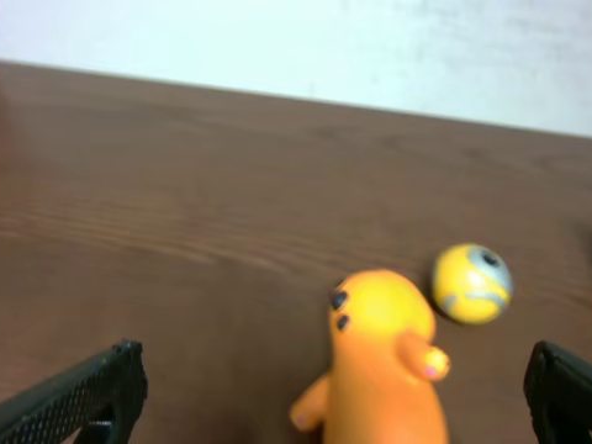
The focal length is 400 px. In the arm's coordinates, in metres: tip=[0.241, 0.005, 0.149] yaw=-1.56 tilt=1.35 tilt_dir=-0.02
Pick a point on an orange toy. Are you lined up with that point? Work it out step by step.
Orange toy: at (371, 400)
Going straight down, the gripper lands: below the image
Error right in the image ≈ 0.033 m
Error up in the image ≈ 0.045 m
Image right, in the arm's axes = (cos(yaw), sin(yaw)) = (cos(-1.56), sin(-1.56)) = (0.011, -1.000)
Image up, in the arm's axes = (-sin(yaw), cos(yaw)) = (1.000, 0.011)
Move = error right × image right + error up × image up = 0.033 × (0.011, -1.000) + 0.045 × (1.000, 0.011) = (0.045, -0.033) m
New position = tip + move = (0.241, 0.005) + (0.045, -0.033) = (0.286, -0.028) m
Distance to move = √(0.045² + (-0.033)²) = 0.056 m
Lined up (within 0.02 m)? 0.056 ≥ 0.02, so no
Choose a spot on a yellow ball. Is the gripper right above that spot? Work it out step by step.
Yellow ball: at (472, 283)
Going straight down, the gripper lands: below the image
Error right in the image ≈ 0.112 m
Error up in the image ≈ 0.135 m
Image right, in the arm's axes = (cos(yaw), sin(yaw)) = (cos(-1.56), sin(-1.56)) = (0.011, -1.000)
Image up, in the arm's axes = (-sin(yaw), cos(yaw)) = (1.000, 0.011)
Move = error right × image right + error up × image up = 0.112 × (0.011, -1.000) + 0.135 × (1.000, 0.011) = (0.136, -0.111) m
New position = tip + move = (0.241, 0.005) + (0.136, -0.111) = (0.377, -0.106) m
Distance to move = √(0.136² + (-0.111)²) = 0.176 m
Lined up (within 0.02 m)? 0.176 ≥ 0.02, so no
